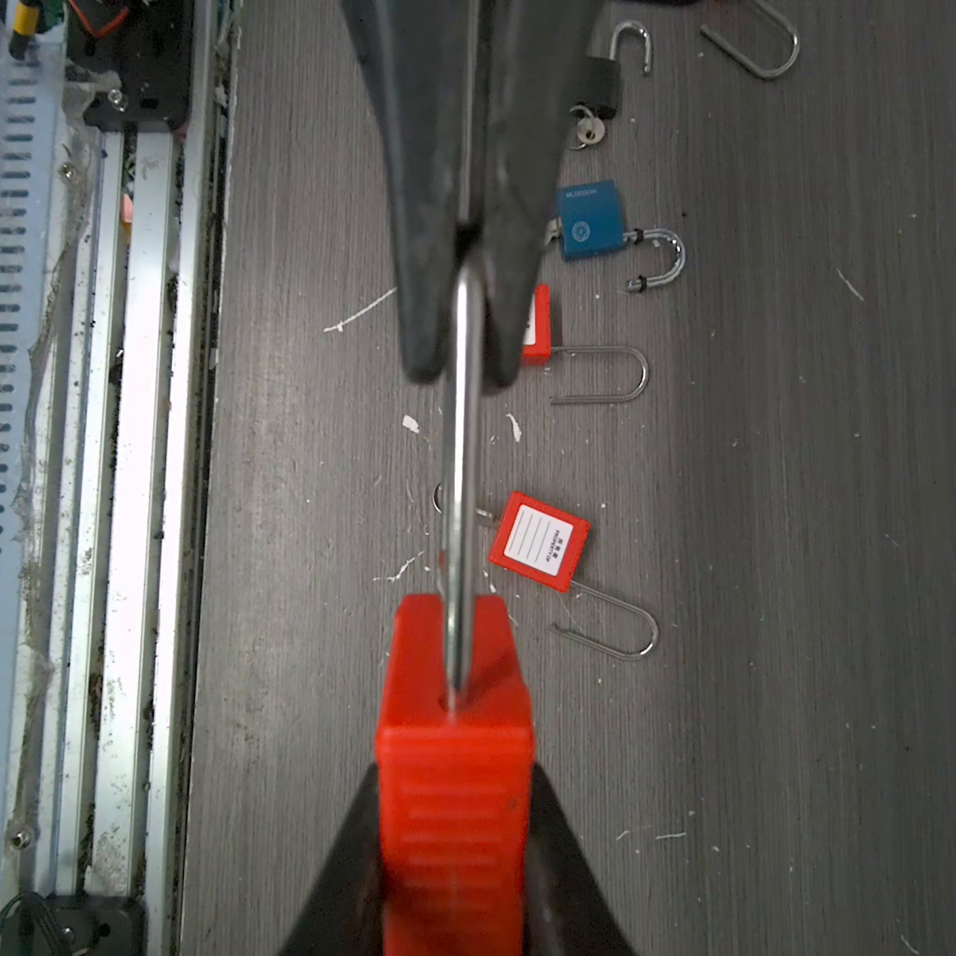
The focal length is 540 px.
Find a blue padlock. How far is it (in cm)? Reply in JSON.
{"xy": [591, 213], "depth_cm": 30.7}
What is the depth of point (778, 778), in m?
0.29
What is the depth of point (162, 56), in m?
0.32
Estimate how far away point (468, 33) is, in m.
0.05
